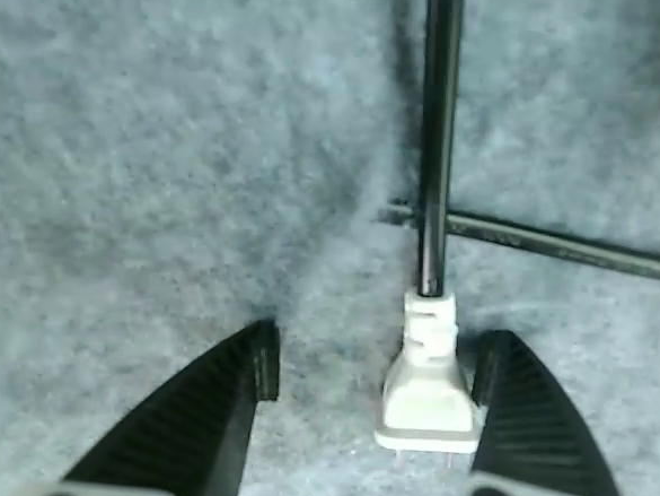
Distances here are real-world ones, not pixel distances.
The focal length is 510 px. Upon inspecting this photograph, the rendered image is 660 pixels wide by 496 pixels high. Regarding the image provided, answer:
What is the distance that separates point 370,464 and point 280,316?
0.06 m

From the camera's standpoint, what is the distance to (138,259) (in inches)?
4.73

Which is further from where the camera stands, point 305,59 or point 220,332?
point 220,332

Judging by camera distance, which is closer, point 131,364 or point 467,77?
point 467,77

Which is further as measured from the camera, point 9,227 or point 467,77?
point 9,227

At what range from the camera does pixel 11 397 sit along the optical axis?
0.15 meters

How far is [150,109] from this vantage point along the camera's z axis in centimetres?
10.2

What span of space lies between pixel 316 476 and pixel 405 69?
0.391 ft

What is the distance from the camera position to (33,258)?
122 millimetres

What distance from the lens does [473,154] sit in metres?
0.10

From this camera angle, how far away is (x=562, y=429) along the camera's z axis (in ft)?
0.28

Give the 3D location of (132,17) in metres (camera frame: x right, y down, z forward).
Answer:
(-0.036, -0.042, 0.093)

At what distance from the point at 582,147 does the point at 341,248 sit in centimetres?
5.3

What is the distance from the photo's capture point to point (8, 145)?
0.11 metres

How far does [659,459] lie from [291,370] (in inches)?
4.18

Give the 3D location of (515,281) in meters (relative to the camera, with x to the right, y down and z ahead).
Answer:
(0.042, 0.008, 0.118)

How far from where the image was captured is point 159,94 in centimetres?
10.1

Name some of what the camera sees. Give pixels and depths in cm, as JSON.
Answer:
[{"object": "white two-prong plug", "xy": [430, 391], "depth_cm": 11.7}, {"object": "grey carpet", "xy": [141, 145], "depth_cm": 10.6}]
